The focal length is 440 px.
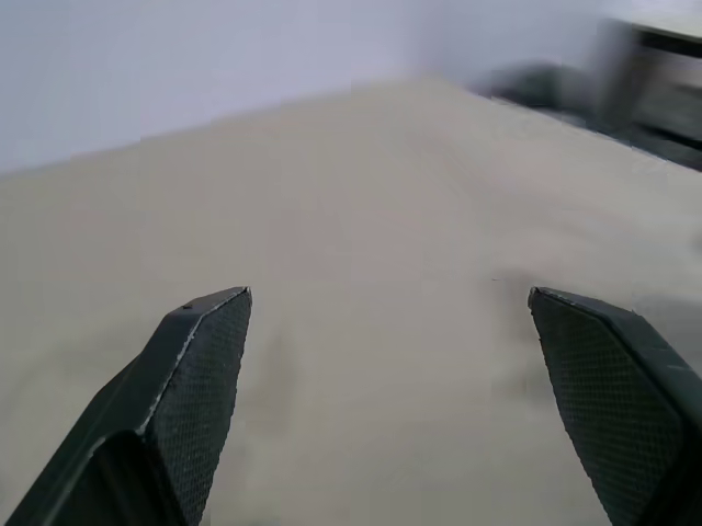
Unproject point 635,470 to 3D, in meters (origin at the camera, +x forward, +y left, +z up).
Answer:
(0.065, -0.044, -0.032)

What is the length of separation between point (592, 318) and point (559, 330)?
0.48 inches

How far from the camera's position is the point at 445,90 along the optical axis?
31.77 inches

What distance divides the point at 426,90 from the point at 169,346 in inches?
32.69

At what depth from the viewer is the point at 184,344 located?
0.07 meters

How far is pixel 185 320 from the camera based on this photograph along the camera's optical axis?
75 millimetres

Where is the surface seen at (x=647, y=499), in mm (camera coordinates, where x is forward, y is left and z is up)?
(63, -45, -35)

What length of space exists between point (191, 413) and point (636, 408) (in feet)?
0.23

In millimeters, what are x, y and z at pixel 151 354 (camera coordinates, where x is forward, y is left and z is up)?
(68, 31, -14)

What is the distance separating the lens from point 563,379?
88 mm

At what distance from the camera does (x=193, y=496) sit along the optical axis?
0.225ft

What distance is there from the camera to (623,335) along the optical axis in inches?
2.80

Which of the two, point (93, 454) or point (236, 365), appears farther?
point (236, 365)

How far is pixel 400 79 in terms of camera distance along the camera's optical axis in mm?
821

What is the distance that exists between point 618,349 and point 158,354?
7.4cm

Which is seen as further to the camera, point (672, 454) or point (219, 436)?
point (219, 436)

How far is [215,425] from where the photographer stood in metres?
0.08

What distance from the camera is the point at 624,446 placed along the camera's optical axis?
2.65 inches
